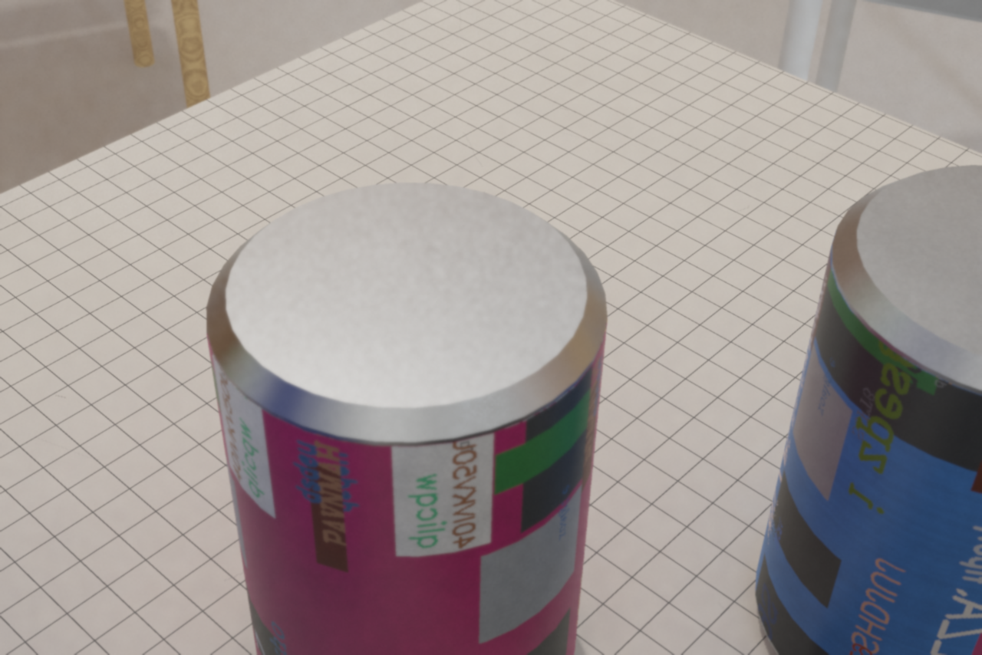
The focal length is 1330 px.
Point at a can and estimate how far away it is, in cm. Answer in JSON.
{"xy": [410, 422], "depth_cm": 21.9}
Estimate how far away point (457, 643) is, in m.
0.256
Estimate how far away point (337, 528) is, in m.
0.235
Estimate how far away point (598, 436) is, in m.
0.370
